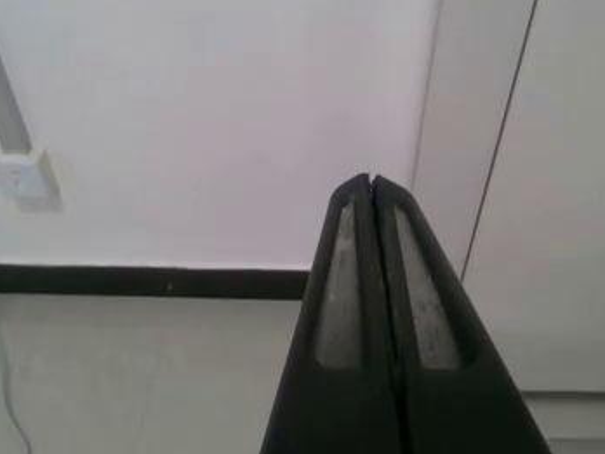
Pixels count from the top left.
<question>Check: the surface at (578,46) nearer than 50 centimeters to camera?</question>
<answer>Yes</answer>
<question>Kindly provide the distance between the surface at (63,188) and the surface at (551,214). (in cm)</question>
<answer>61.9 centimeters</answer>
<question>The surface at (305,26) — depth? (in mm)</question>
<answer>629 millimeters</answer>
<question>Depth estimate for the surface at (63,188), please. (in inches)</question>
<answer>30.6 inches</answer>
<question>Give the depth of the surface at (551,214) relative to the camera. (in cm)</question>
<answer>47.8 centimeters</answer>
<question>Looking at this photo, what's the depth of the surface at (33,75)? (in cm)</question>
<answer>67.0 centimeters</answer>
